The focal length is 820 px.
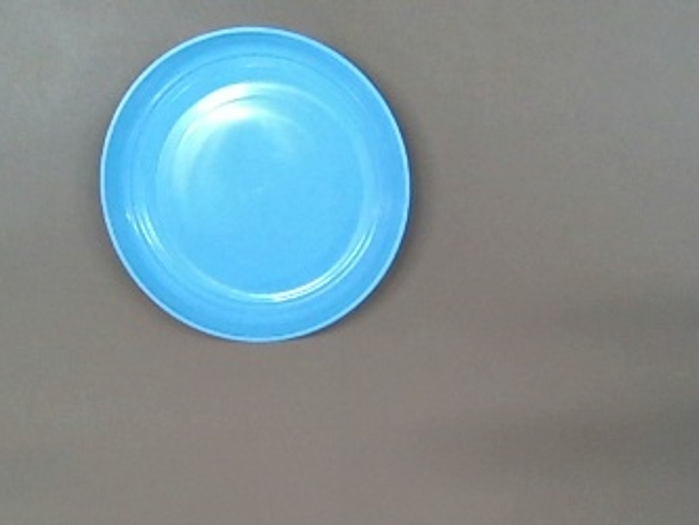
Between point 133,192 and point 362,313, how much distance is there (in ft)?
0.57

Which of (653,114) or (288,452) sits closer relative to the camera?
(653,114)

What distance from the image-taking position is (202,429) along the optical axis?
0.58 m

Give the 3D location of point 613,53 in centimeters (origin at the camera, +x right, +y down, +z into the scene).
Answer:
(16.8, -13.2, 53.3)

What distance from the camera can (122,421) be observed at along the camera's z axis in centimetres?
57.7

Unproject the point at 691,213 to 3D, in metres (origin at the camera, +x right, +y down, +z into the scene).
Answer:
(0.227, -0.032, 0.546)

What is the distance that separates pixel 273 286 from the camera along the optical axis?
55.2 centimetres

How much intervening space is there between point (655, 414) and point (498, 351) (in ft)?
0.40

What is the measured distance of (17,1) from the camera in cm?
53.8

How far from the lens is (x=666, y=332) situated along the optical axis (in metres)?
0.56

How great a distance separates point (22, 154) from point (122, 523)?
275 millimetres

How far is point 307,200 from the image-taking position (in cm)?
54.6

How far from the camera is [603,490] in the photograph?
1.884ft

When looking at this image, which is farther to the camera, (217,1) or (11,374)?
(11,374)

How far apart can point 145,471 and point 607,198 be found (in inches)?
14.84

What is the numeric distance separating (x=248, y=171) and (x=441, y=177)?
0.419 feet

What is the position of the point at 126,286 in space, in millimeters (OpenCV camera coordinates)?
(-154, 18, 563)

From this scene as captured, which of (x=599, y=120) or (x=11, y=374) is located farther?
(x=11, y=374)

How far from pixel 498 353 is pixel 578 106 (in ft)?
0.56

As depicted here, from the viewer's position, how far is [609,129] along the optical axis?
1.770 ft

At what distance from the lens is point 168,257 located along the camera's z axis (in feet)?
1.80
